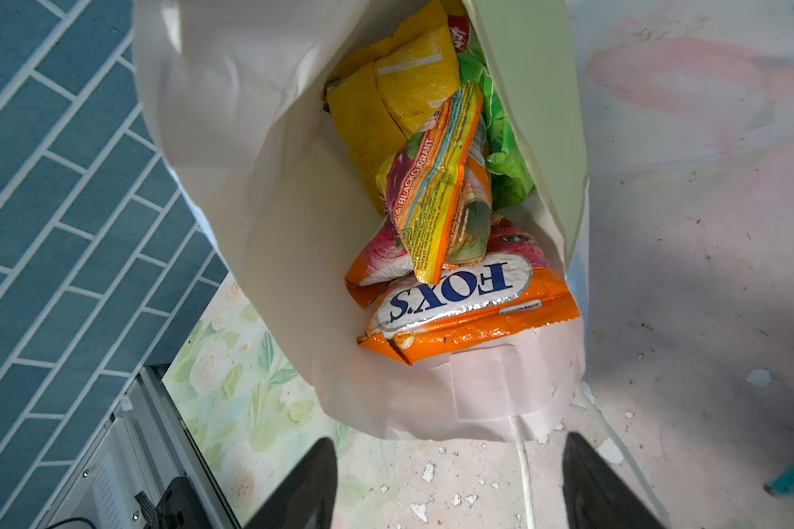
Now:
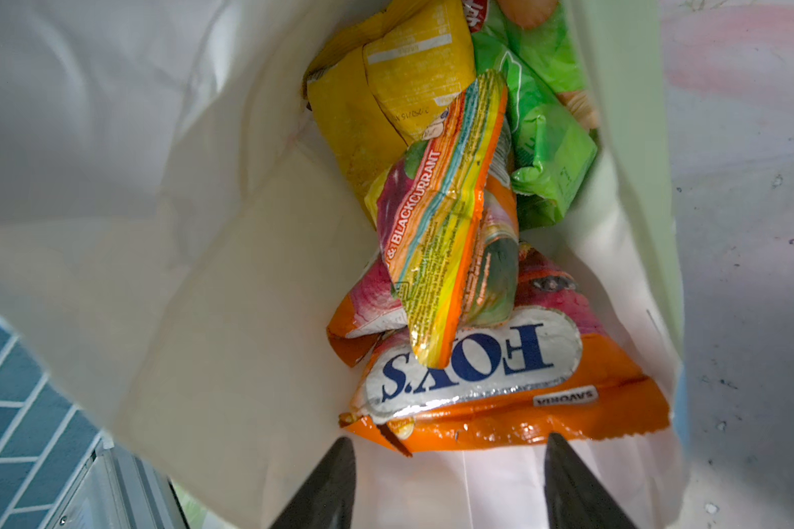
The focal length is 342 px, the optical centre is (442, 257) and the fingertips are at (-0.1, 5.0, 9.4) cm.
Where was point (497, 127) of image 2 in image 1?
[474, 122]
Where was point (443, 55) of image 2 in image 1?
[435, 69]
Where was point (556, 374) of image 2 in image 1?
[514, 292]
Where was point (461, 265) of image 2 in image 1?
[448, 215]
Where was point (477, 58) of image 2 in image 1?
[461, 72]
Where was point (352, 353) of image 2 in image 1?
[365, 298]
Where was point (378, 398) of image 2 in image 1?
[387, 320]
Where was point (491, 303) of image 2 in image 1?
[468, 242]
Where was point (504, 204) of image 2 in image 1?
[480, 177]
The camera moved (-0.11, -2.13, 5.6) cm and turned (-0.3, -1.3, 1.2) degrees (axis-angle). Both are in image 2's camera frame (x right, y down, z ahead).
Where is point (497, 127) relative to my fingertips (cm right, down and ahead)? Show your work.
Match in image 1: (474, 122)
Lens distortion: small
With the camera's turn undone = (474, 122) rotated by (0.3, 1.3, -1.2) degrees = (479, 119)
Shift in x = 479 − 497 = -18 px
Pixels from centre = 479 − 442 = 37 px
Depth = (focal length × move right − pixels from centre × move ahead) / shift = (342 × (-0.11) − 37 × 5.6) / (-18) = (-37.62 − 207.2) / (-18) = -244.82 / (-18) = 13.6 cm
Right of the camera ≈ 2.2 cm
Down from the camera ≈ -4.8 cm
From the fingertips = (right, down, depth) − fingertips = (2.2, -4.8, 13.6) − (-0.1, 5.0, 9.4) = (2.3, -9.8, 4.2) cm
Between the fingers? no
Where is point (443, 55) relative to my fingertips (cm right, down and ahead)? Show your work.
Match in image 1: (435, 69)
Lens distortion: small, but non-square pixels can throw off triangulation
Depth by eye ≈ 15.9 cm
Right of the camera ≈ 0.0 cm
Down from the camera ≈ -8.8 cm
From the fingertips = (right, down, depth) − fingertips = (0.0, -8.8, 15.9) − (-0.1, 5.0, 9.4) = (0.1, -13.8, 6.5) cm
Between the fingers? no
